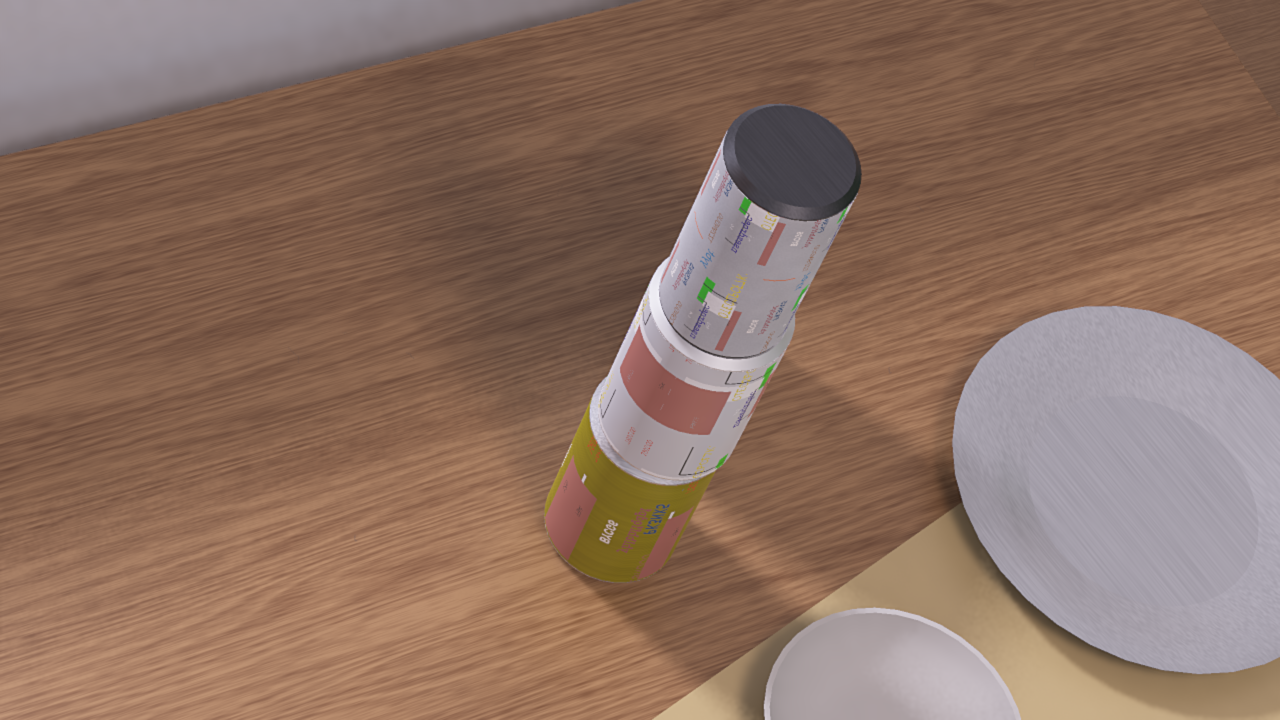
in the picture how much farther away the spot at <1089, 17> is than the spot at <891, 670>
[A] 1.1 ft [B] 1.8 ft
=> [A]
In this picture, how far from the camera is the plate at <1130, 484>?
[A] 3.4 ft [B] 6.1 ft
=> [B]
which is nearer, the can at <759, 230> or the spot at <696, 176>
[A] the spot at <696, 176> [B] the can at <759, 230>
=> [B]
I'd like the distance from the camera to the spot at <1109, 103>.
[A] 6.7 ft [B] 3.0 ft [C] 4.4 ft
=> [A]
